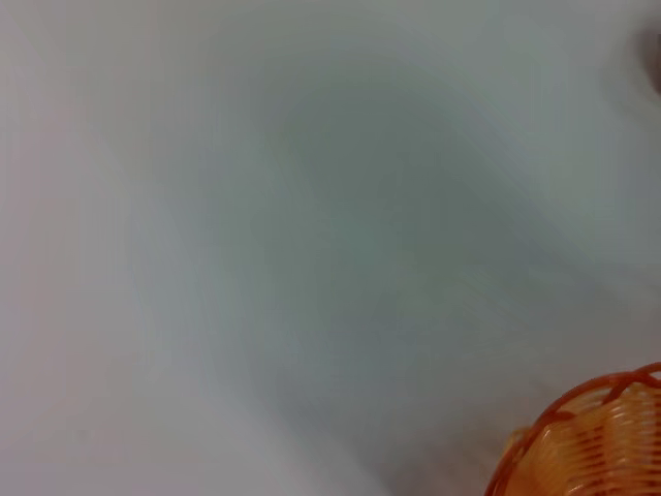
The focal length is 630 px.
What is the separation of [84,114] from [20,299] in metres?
0.083

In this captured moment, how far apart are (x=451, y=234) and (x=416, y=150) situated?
42 millimetres

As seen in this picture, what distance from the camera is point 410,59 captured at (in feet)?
0.971

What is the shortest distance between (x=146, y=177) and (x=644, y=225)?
21.4cm

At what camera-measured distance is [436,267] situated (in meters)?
0.258

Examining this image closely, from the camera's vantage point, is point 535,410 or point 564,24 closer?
point 535,410

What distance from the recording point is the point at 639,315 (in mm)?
259

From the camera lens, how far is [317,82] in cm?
28.6

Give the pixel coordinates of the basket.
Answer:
(599, 439)

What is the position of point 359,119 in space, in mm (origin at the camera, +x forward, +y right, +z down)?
(281, 16, -59)

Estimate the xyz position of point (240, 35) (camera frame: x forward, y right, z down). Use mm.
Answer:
(293, -39, -100)

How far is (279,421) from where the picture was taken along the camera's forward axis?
23.0 cm

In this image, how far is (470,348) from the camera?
24.6 cm

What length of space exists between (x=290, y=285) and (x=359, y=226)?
39 mm

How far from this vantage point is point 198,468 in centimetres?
22.1

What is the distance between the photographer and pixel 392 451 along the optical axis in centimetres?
22.8
